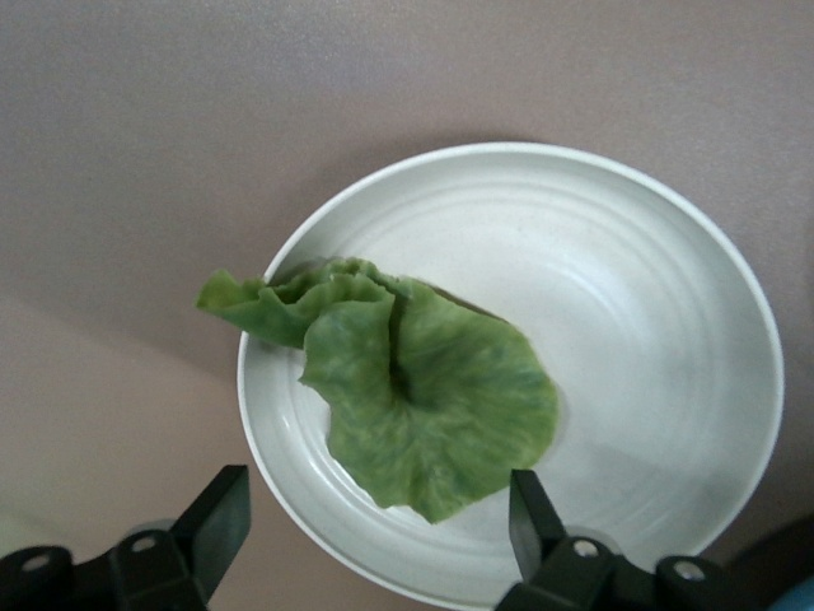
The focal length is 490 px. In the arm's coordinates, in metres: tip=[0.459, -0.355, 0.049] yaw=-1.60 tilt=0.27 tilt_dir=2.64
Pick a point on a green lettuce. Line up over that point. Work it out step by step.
Green lettuce: pixel (439, 393)
Where the gripper would land: (397, 434)
Gap right in the picture ≈ 0.017 m
Gap up in the picture ≈ 0.016 m
Picture right, in the arm's axes = (cos(yaw), sin(yaw)) = (cos(-1.60), sin(-1.60)) = (-0.029, -1.000)
Picture up, in the arm's axes = (-sin(yaw), cos(yaw)) = (1.000, -0.029)
Move = gap right · picture right + gap up · picture up = 0.017 · (-0.029, -1.000) + 0.016 · (1.000, -0.029) = (0.016, -0.017) m
New position = tip + move = (0.459, -0.355) + (0.016, -0.017) = (0.475, -0.372) m
Length of the move = √(0.016² + (-0.017)²) = 0.023 m
Lined up before the move (within 0.02 m)? 0.023 ≥ 0.02, so no
